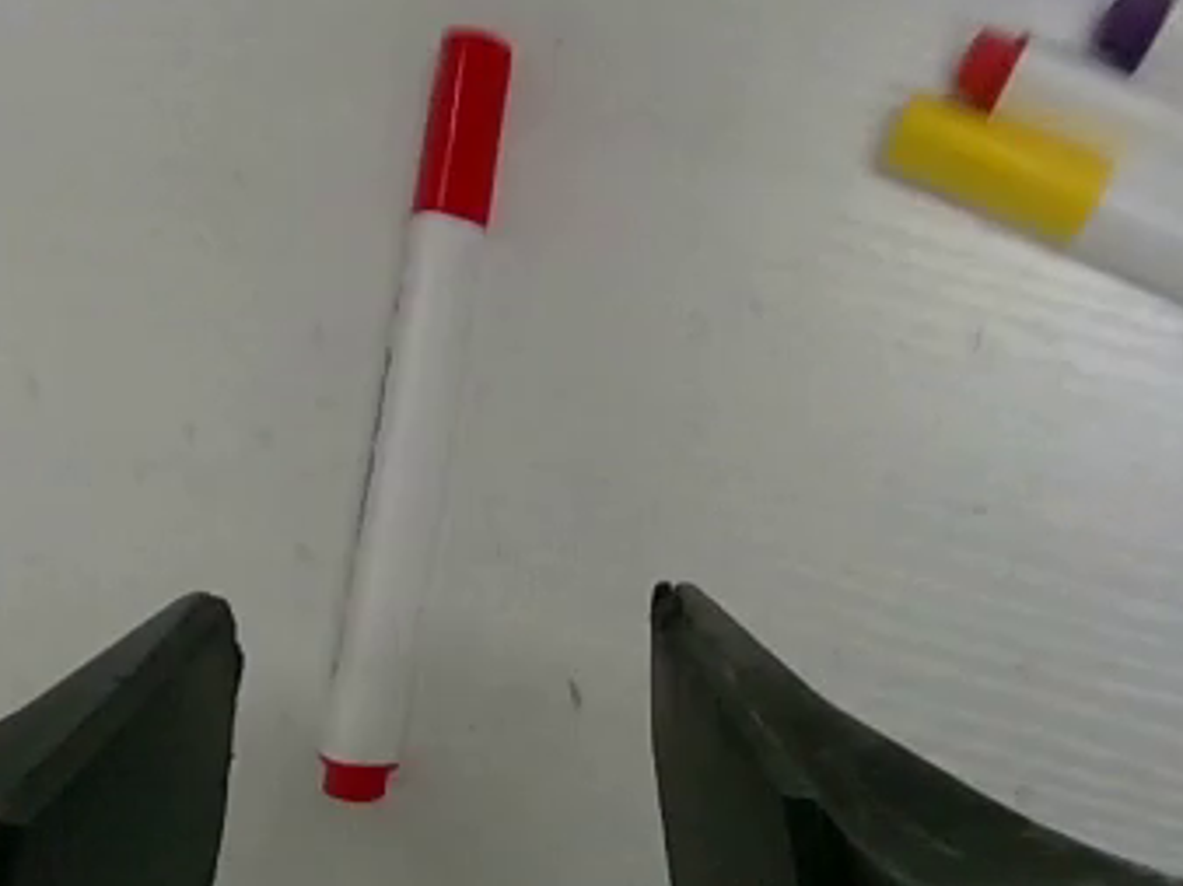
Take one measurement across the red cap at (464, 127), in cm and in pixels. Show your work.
Physical span ≈ 2.9 cm
Edges: (450, 213), (481, 34)
Apparent span = sqrt((481 - 450)^2 + (213 - 34)^2) = 182 px
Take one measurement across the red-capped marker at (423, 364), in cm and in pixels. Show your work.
Physical span ≈ 12.2 cm
Edges: (352, 798), (479, 31)
Apparent span = sqrt((479 - 352)^2 + (798 - 31)^2) = 777 px
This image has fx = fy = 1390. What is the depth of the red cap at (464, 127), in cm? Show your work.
Depth = focal length * physical span / apparent span = 1390 * 2.9 / 182 = 22.1 cm
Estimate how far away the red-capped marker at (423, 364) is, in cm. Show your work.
Depth = focal length * physical span / apparent span = 1390 * 12.2 / 777 = 21.8 cm
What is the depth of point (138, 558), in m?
0.228
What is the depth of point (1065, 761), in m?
0.201
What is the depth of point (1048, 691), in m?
0.202
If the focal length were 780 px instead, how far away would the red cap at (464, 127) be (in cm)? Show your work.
Depth = focal length * physical span / apparent span = 780 * 2.9 / 182 = 12.4 cm
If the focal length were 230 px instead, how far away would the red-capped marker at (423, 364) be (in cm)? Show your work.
Depth = focal length * physical span / apparent span = 230 * 12.2 / 777 = 3.6 cm
